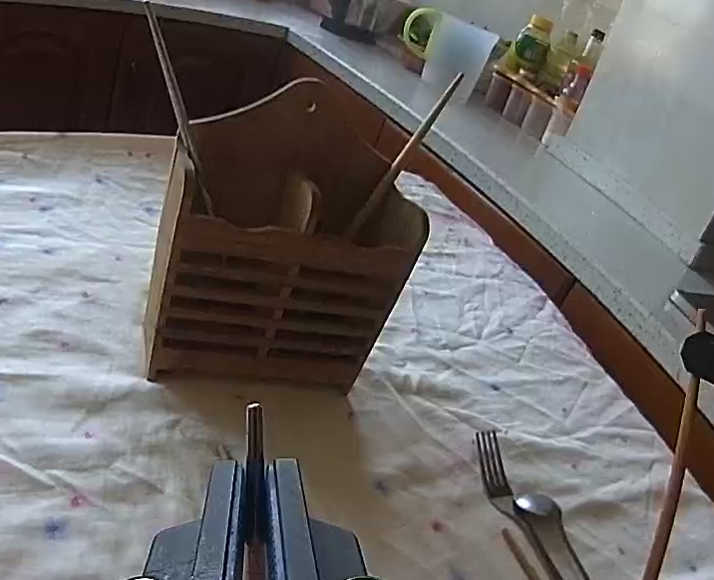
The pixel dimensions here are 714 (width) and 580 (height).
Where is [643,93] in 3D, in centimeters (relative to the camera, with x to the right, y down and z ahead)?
(50.5, -33.6, 94.6)

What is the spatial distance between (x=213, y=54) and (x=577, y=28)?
2.755ft

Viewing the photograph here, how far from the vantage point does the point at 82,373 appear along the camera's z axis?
13.41 inches

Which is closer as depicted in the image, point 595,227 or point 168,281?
point 168,281

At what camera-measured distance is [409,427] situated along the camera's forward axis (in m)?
0.415

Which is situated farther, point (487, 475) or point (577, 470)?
point (577, 470)

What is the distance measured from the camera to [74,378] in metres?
0.333

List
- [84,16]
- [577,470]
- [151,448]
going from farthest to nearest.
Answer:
[84,16] > [577,470] > [151,448]

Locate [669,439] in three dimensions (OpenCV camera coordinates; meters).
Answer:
(0.338, 0.150, 0.581)

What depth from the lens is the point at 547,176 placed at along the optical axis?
0.952 meters

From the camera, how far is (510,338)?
567 mm

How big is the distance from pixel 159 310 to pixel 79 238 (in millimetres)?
164

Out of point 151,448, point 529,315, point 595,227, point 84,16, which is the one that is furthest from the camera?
point 84,16

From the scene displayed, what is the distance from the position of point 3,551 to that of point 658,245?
94.4 cm

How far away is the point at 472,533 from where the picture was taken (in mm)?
356

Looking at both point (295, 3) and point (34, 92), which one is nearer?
point (34, 92)

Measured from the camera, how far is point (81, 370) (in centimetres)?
34.2

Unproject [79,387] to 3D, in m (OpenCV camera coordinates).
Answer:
(-0.160, 0.056, 0.328)

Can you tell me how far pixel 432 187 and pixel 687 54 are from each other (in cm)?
53.3

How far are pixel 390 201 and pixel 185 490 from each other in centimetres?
21.5

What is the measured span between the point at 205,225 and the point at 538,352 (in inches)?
14.50

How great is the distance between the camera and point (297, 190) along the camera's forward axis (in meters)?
0.351

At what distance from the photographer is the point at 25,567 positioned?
0.748 ft
